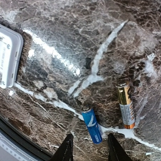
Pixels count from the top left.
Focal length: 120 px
Before approaching the gold battery at (126,104), the arm must first move 2.6 cm to the right and 3.5 cm up.
Pointing the fingers straight at the blue battery at (92,124) calls for a shift of 0.2 cm to the right and 1.1 cm up.
